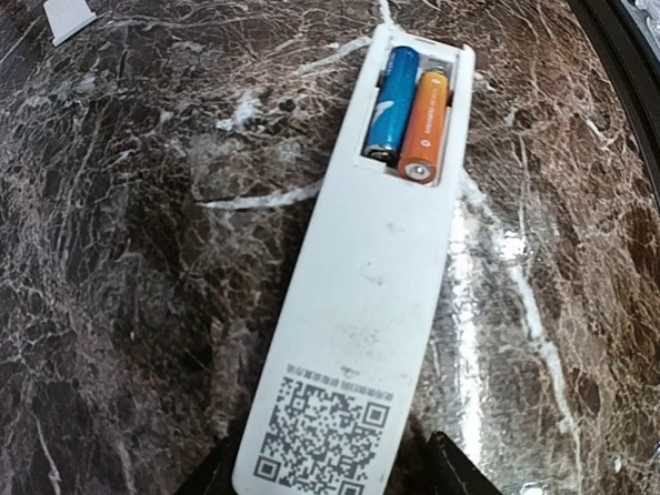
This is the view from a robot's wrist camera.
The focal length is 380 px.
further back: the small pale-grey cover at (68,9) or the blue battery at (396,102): small pale-grey cover
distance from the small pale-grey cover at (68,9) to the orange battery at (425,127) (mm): 208
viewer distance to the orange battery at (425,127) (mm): 98
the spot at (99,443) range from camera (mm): 94
